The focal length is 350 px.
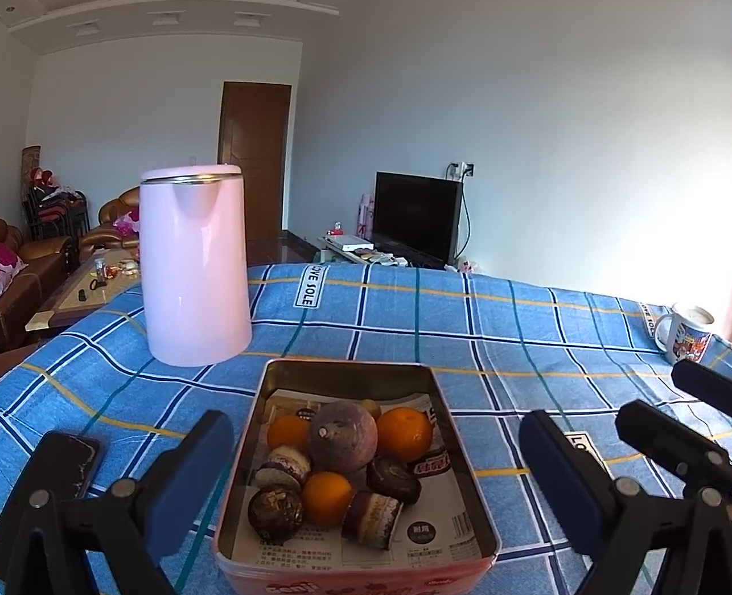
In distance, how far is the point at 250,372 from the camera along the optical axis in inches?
14.06

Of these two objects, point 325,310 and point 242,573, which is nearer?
point 242,573

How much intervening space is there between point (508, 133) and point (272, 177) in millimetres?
3413

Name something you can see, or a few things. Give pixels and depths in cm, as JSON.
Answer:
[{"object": "tabletop", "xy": [498, 335], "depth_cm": 46.8}, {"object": "kettle", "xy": [194, 266], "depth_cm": 32.8}, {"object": "pink tin", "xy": [356, 588], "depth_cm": 12.8}]

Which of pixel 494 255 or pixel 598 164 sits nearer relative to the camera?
pixel 598 164

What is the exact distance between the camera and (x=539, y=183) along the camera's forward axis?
139.6 centimetres

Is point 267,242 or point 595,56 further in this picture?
point 267,242

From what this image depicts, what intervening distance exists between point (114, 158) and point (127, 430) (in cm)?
418.7

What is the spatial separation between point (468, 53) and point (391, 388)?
203.7 cm

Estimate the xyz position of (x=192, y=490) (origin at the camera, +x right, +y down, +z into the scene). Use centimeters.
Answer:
(-4.7, 5.1, 7.4)

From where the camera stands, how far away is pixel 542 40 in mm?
1165

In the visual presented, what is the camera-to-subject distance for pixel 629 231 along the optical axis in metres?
1.050

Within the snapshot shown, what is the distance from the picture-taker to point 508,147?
1.511 meters

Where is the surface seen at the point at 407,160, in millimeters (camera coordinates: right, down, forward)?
(275, -929, 2227)

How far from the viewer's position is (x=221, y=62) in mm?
3245

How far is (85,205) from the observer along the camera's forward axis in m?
2.874

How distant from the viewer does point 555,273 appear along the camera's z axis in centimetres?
139.1

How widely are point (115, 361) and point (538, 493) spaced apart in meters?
0.444
